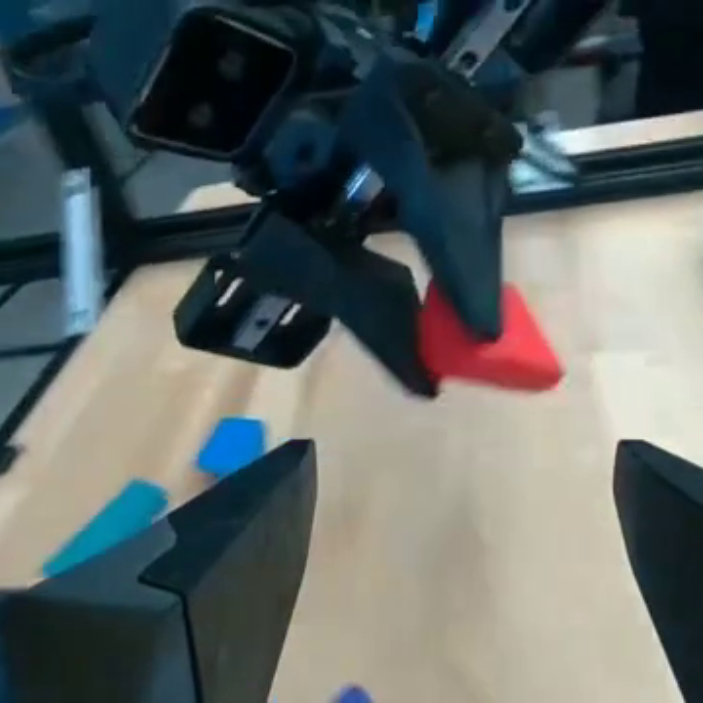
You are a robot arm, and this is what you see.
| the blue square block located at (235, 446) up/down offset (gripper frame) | Down by 13 cm |
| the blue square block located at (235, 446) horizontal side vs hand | Left |
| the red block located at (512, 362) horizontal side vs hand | Right |
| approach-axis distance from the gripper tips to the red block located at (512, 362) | 6 cm |
